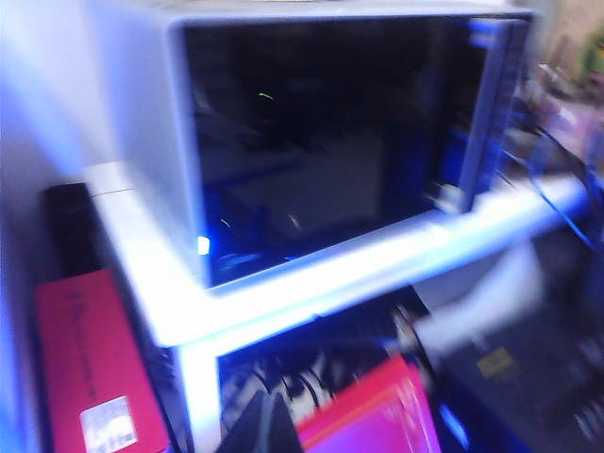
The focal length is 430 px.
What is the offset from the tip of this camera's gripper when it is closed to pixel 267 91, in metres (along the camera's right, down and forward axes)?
(-0.026, -0.153, 0.266)

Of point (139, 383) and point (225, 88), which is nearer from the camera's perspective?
point (225, 88)

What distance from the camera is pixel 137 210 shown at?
24.79 inches

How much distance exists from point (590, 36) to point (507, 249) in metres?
0.611

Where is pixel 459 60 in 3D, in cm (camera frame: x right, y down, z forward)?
(16.6, -18.5, 47.8)

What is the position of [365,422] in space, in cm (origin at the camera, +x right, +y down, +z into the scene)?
(7.5, 26.2, 57.9)

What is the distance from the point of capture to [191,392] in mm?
495

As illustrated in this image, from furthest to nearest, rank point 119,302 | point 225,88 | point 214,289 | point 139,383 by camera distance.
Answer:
point 119,302 > point 139,383 > point 214,289 > point 225,88

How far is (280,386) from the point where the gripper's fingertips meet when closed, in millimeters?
737

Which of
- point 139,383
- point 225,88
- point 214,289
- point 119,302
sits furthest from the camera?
point 119,302

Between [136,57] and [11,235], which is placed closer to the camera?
[136,57]

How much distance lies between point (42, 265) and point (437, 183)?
0.815 meters

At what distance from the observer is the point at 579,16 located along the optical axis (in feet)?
3.311

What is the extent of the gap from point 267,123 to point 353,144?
4.55 inches

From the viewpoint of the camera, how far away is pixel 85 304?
675 mm

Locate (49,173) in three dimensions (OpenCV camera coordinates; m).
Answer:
(-0.506, -0.106, 0.838)

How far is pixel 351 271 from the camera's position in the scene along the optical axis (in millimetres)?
523

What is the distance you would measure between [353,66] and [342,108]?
3.9cm

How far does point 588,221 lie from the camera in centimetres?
77.1

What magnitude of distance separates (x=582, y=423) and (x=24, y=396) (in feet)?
2.369

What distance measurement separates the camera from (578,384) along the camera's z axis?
0.665 metres

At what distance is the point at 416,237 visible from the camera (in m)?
0.575

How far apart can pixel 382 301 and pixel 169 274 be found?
542 mm

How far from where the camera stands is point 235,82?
340mm

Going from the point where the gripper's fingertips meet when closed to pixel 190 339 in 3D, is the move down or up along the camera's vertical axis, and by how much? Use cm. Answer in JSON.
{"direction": "down", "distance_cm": 7.6}

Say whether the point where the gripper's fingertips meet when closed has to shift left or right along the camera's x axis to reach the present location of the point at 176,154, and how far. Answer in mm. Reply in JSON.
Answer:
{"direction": "left", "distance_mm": 101}

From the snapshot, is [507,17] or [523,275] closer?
[507,17]
